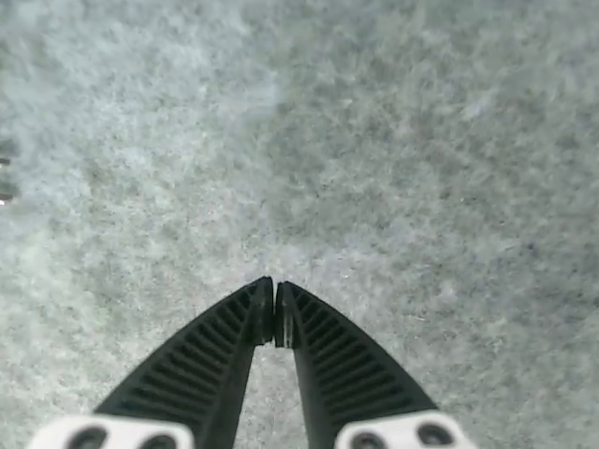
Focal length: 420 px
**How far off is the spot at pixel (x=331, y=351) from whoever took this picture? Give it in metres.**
0.099

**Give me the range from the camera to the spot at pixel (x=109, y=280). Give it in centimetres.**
15.4

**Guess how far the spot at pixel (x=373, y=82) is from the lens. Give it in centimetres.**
12.9

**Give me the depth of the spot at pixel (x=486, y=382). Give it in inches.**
6.1

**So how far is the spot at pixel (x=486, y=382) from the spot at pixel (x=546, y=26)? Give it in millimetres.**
119

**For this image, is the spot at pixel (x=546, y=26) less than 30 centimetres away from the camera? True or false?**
true

